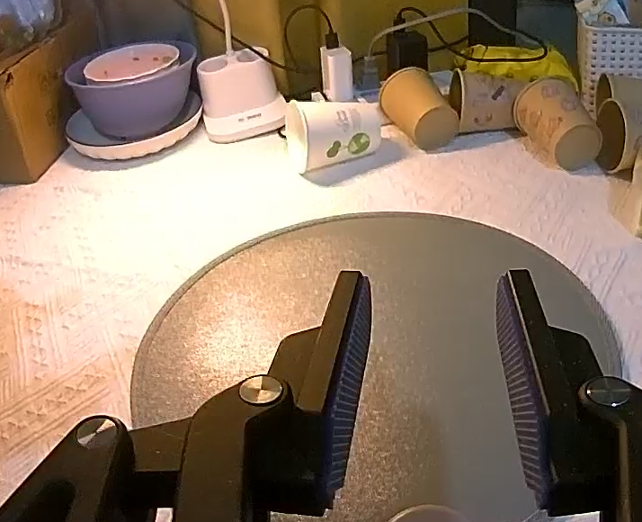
pixel (599, 302) range from camera:
14.0 inches
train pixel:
not in this picture
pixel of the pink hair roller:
not found
white basket (x, y):
(620, 43)
